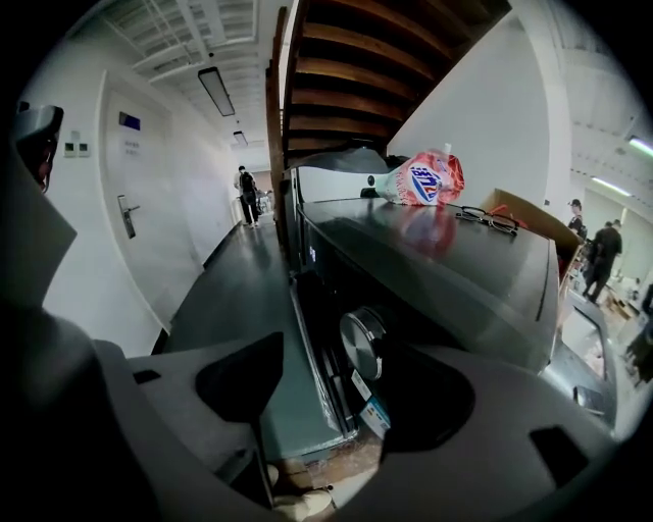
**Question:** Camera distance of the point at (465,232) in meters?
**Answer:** 0.16

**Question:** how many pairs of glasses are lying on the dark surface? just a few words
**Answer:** one pair

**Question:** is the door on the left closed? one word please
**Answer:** yes

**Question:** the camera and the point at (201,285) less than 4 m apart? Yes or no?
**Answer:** Yes.

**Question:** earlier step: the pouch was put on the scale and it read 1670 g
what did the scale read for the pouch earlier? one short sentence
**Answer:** the scale read 1670 g for the pouch.

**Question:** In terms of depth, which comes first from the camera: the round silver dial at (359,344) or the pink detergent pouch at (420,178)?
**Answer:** round silver dial

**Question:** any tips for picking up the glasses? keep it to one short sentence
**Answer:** grip them gently by the frame and avoid touching or squeezing the lenses.

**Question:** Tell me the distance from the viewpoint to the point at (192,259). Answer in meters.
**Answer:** 1.60

